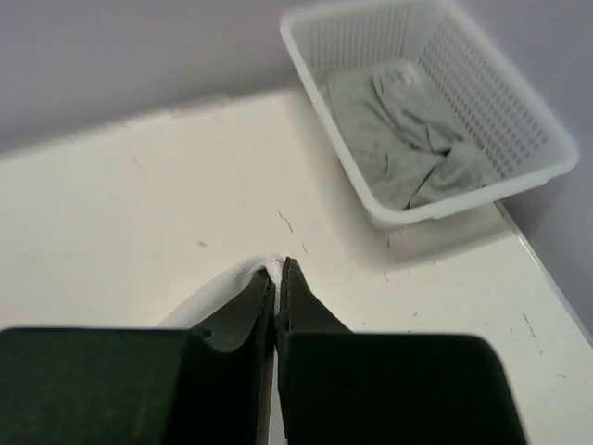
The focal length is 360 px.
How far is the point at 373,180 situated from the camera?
0.460m

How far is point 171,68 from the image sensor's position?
1.678 feet

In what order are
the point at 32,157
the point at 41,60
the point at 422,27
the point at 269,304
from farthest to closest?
the point at 422,27 > the point at 32,157 > the point at 41,60 > the point at 269,304

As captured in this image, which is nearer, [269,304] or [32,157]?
[269,304]

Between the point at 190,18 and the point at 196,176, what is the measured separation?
0.202 metres

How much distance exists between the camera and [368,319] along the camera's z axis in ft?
1.368

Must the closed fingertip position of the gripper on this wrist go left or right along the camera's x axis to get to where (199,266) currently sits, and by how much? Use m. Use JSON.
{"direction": "left", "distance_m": 0.111}

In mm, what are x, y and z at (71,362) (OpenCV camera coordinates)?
(-20, 12, 32)

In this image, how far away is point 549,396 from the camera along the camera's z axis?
385mm

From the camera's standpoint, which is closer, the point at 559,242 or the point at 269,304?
the point at 269,304

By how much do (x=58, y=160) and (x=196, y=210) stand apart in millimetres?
215

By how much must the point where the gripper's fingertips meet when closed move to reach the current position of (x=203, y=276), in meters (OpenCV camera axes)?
(-0.105, 0.041, 0.284)

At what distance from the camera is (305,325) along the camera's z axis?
81mm

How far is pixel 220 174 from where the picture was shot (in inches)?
19.60

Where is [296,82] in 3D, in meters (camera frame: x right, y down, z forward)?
(-0.001, -0.234, 0.584)

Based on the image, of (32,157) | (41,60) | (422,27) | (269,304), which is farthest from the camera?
(422,27)

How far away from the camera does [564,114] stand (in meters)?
0.413

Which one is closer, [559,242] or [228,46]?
[559,242]

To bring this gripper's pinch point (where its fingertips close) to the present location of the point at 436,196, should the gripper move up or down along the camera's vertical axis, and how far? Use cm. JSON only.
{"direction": "up", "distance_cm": 5.4}

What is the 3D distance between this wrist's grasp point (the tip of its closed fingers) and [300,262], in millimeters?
297

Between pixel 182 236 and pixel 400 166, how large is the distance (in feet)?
0.952

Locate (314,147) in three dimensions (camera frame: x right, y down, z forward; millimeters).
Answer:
(25, -115, 523)

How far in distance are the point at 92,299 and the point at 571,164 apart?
0.562 meters

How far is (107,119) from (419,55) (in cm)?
50.1

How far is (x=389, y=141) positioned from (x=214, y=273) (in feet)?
0.988

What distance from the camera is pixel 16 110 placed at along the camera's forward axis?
489 mm

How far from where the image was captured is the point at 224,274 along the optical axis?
43.3 centimetres
